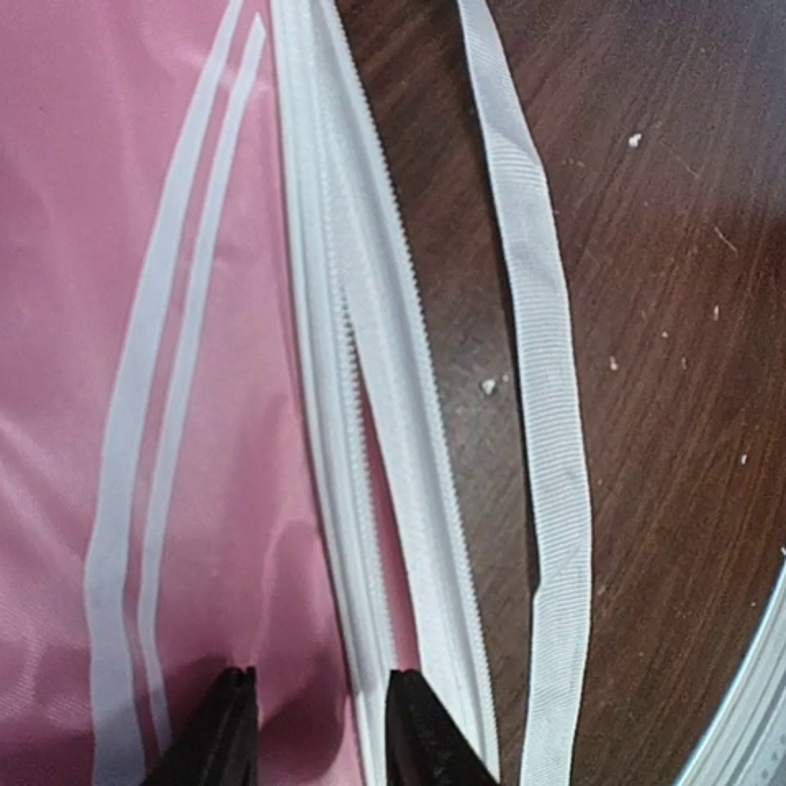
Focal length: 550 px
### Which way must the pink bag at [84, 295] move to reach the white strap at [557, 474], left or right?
Right

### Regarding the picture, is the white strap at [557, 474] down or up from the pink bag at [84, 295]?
Down

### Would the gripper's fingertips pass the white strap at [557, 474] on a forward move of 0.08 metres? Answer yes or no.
Yes

